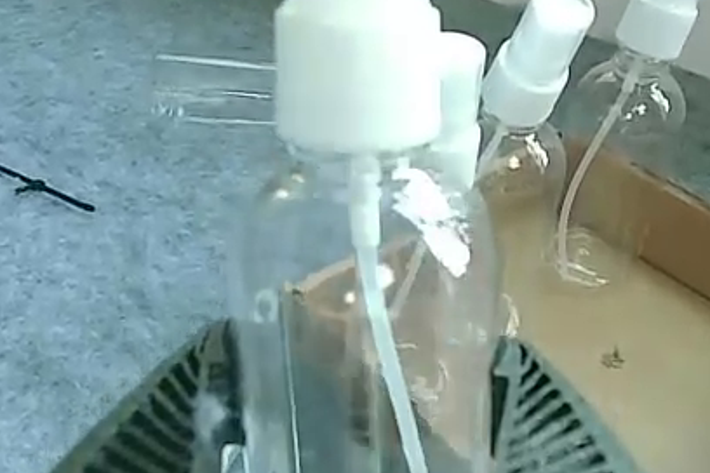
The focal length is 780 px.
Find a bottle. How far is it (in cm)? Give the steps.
Pixel: (627, 110)
Edge pixels: (577, 85), (683, 121)
Apparent size = √((683 − 577)² + (121 − 85)²) = 112 px
True size ≈ 4.1 cm
Depth = focal length × true size ÷ apparent size = 780 × 4.1 ÷ 112 = 28.6 cm
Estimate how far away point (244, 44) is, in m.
0.470
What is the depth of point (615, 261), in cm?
33.1
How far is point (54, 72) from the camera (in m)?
0.436
